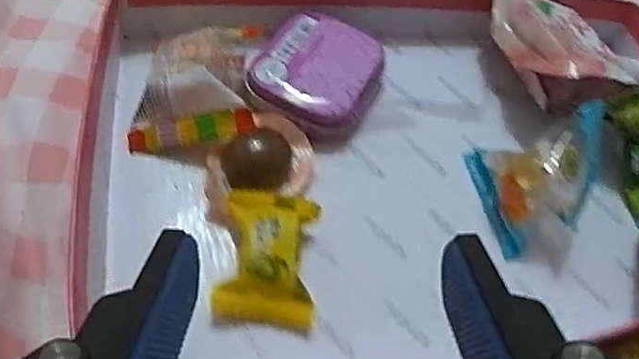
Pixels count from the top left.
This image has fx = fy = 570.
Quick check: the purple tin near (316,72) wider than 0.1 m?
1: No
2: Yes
1
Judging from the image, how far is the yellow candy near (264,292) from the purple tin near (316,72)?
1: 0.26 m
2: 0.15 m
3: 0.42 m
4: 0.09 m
4
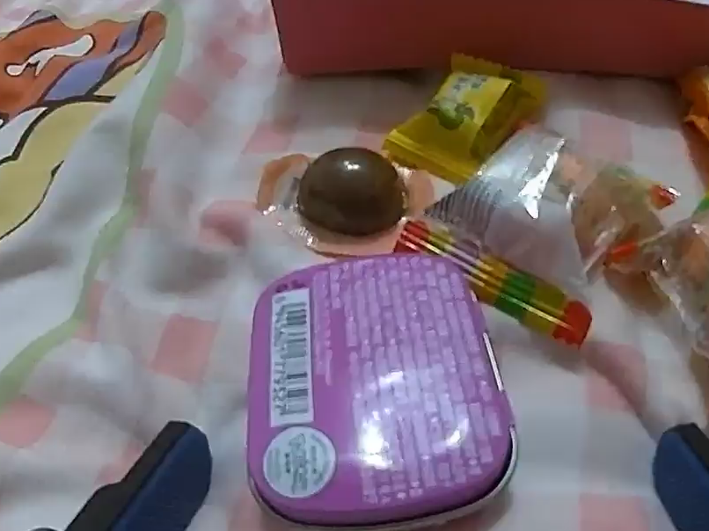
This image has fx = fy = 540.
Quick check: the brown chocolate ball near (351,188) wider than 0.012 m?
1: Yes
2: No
1
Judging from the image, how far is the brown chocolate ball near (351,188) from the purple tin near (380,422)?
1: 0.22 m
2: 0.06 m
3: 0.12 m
2
